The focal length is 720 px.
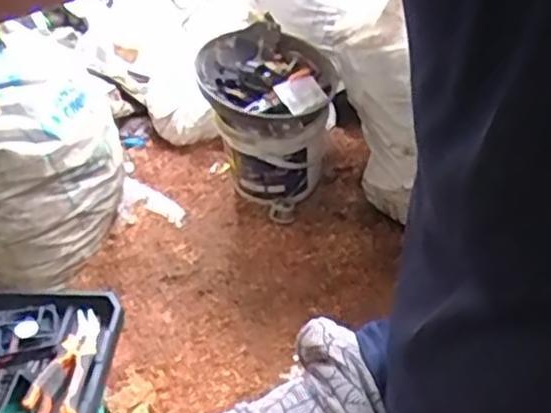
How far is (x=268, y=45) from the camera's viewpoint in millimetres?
1256

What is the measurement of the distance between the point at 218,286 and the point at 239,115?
0.934 feet

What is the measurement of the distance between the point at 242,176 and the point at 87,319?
1.263 ft

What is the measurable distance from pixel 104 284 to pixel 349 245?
0.430m

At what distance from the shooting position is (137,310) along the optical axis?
1199 millimetres

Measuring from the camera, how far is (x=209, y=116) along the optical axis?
57.53 inches

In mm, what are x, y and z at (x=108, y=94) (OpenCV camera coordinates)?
(-374, -251, 1610)

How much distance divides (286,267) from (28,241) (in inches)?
16.68

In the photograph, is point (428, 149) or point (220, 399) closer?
point (428, 149)

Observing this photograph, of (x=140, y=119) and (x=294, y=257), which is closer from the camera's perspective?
(x=294, y=257)

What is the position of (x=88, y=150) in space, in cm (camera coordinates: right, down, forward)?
(-30.6, -9.2, 117.9)

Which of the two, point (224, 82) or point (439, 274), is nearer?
point (439, 274)

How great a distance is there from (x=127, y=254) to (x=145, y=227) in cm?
6.6

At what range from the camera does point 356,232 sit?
127.7 centimetres

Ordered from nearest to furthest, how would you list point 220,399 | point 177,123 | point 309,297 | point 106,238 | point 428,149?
point 428,149
point 220,399
point 309,297
point 106,238
point 177,123

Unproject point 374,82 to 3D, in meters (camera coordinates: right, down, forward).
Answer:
(0.156, -0.195, 1.129)

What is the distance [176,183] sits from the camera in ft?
4.746

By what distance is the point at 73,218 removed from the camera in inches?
48.13

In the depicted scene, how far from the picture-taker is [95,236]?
128.2 centimetres

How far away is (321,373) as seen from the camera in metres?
0.482

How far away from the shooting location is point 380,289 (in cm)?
118.8

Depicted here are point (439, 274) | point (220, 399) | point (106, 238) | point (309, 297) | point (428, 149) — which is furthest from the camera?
point (106, 238)

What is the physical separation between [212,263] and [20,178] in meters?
0.337
